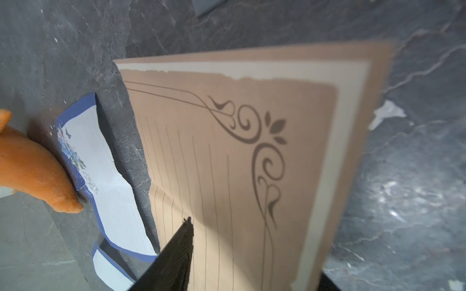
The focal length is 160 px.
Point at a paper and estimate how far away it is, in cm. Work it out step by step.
Position in the image: (105, 187)
Endpoints: (71, 105), (130, 255)
Apparent size = sqrt((130 - 71)^2 + (255 - 105)^2) = 161 px
Real size ≈ 17.8 cm
Distance from the camera = focal length * real size / apparent size = 160 * 17.8 / 161 = 17.7 cm
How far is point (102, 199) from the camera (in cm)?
19.5
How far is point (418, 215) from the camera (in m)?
0.064
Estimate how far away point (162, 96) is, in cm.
10.0
